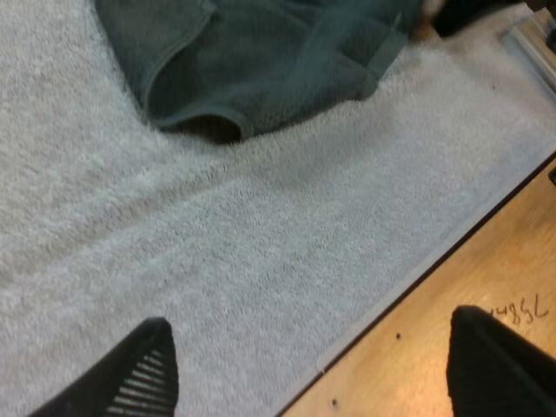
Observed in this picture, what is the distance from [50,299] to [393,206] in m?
0.241

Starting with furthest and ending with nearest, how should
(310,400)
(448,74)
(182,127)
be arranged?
(448,74) → (182,127) → (310,400)

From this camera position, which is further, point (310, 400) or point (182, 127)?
point (182, 127)

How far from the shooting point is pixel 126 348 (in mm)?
88

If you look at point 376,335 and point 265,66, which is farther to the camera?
point 265,66

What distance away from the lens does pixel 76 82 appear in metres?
0.336

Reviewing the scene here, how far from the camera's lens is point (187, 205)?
13.03 inches

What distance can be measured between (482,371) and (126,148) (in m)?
0.285

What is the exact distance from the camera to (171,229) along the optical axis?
321 millimetres

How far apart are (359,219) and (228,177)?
0.099m

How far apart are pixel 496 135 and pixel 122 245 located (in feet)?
1.128

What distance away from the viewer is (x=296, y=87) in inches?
15.54

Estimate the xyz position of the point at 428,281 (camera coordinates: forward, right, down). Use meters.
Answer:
(0.382, 0.100, 0.045)

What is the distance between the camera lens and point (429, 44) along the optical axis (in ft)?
1.613

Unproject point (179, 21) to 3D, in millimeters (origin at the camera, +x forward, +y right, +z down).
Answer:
(381, -78, -141)

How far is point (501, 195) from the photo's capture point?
1.478 feet

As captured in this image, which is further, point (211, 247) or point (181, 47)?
point (181, 47)

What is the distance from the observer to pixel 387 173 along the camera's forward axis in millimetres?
408

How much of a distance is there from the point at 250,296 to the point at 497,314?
19.3 cm

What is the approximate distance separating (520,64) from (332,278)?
340 mm

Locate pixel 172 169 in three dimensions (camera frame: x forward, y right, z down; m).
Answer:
(0.336, -0.074, -0.031)

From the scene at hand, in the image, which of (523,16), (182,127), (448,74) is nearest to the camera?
(182,127)

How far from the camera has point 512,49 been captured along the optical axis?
540 millimetres
